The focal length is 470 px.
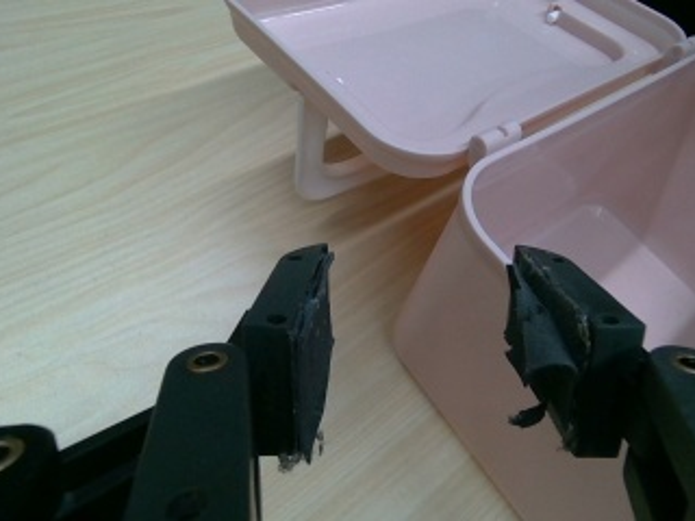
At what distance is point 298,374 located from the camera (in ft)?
0.26

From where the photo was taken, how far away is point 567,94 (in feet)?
0.71

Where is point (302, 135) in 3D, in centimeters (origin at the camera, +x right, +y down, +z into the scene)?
(-2.1, -6.1, 23.3)

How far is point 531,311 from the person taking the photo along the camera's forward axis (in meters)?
0.09

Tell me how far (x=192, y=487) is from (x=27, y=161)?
0.30 m

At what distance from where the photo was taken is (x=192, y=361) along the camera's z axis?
0.239ft

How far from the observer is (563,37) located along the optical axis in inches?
10.99

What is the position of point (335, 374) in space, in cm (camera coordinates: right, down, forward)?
(-0.6, 6.0, 24.8)

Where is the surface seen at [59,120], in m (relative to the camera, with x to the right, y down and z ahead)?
(-0.178, -0.087, 0.304)

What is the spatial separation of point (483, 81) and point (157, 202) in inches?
7.73

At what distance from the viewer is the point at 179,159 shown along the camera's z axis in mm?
303

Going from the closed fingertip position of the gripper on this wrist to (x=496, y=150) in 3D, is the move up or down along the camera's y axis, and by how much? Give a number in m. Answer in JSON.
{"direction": "up", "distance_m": 0.042}

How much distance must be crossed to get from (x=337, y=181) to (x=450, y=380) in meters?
0.13

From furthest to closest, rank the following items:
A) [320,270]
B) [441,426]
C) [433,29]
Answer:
[433,29], [441,426], [320,270]

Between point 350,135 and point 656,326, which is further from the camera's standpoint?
point 656,326

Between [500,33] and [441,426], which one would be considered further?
[500,33]

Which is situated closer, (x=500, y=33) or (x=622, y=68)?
(x=622, y=68)

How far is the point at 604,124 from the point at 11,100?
1.128ft

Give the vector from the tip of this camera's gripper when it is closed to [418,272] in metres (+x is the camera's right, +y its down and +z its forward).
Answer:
(0.025, 0.005, 0.176)

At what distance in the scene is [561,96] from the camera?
21.2 cm

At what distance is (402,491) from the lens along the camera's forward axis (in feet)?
0.73

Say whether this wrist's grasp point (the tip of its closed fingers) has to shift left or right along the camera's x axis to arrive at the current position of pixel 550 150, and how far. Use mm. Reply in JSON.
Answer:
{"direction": "right", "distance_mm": 68}

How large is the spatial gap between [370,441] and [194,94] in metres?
0.26

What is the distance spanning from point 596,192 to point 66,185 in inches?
13.35

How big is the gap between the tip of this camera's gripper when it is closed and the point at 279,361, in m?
0.05

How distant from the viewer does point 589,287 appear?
3.30 inches

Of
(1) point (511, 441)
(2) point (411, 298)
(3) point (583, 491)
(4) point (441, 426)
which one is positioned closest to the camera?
(3) point (583, 491)
